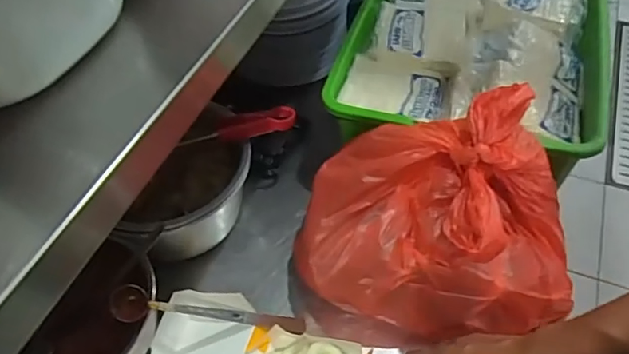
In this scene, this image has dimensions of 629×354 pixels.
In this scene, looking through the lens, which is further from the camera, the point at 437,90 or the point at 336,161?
the point at 437,90

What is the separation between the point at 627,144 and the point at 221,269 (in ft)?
6.146

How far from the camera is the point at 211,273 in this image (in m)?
0.698

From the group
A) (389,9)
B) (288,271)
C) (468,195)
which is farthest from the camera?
(389,9)

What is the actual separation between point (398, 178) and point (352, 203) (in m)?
0.061

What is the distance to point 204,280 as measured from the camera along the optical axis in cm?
69.5

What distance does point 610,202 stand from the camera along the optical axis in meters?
1.813

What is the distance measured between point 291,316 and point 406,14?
47.8 centimetres

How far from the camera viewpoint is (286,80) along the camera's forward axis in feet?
2.920

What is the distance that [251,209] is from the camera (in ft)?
2.453

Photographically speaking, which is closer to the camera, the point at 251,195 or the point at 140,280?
the point at 140,280

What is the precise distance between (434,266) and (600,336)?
15.9 cm

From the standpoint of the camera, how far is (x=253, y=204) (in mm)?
756

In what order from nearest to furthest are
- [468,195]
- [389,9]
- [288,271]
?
[468,195]
[288,271]
[389,9]

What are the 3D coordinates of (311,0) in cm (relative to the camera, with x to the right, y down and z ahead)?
(-0.4, -27.5, 77.6)

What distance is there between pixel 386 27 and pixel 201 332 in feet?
1.646

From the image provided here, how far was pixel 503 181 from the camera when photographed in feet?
1.731

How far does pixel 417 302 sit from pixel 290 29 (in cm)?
46.7

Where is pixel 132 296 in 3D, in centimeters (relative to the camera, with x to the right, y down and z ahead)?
(-19.7, 12.8, 53.7)

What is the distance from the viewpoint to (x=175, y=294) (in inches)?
23.49

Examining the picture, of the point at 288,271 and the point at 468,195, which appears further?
the point at 288,271

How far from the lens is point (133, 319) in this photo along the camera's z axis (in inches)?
20.36

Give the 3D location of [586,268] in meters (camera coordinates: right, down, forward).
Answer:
(0.994, 0.333, 1.787)
